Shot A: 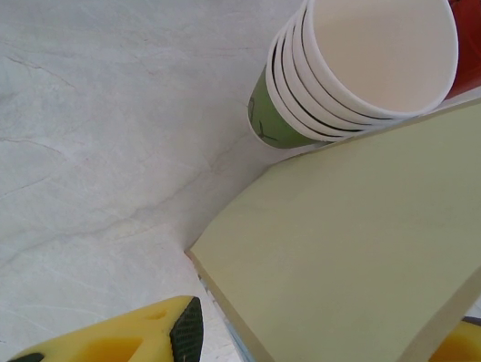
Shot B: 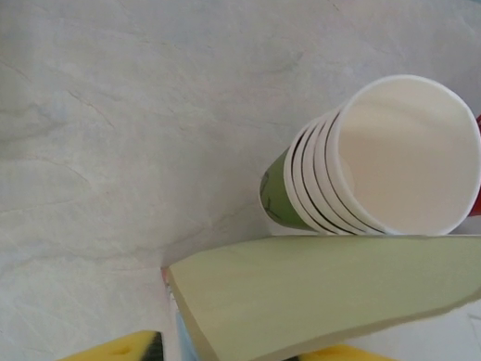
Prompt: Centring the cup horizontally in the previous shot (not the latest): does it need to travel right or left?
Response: left

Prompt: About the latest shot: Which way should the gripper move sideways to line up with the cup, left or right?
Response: right

